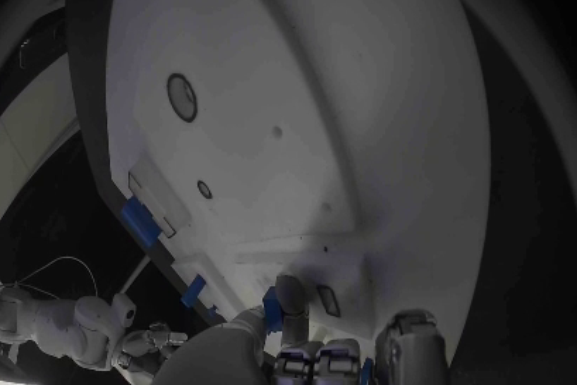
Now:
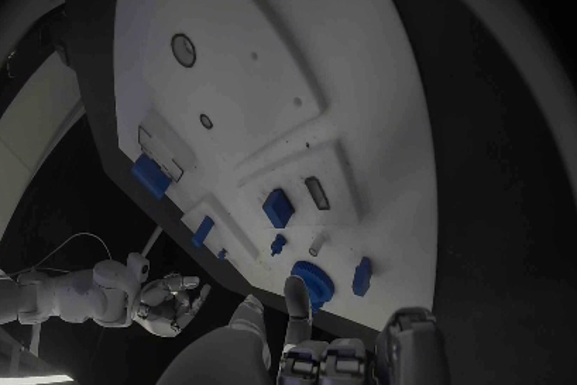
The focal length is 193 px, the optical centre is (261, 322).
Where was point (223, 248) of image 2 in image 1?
[214, 305]
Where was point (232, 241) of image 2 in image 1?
[223, 304]
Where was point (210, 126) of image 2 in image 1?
[209, 196]
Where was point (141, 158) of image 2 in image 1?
[133, 200]
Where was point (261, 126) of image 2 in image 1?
[273, 217]
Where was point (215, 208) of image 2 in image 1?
[208, 270]
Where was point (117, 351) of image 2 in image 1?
[98, 376]
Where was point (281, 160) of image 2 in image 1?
[290, 253]
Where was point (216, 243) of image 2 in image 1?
[207, 299]
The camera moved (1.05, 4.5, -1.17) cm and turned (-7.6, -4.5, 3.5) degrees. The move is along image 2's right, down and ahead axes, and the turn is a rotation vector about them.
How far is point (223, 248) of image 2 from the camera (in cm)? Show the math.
Match in image 1: (214, 305)
Lens distortion: too large to triangulate
Depth: about 33.2 cm
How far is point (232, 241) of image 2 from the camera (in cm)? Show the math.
Match in image 1: (223, 304)
Lens distortion: too large to triangulate
Depth: about 28.4 cm
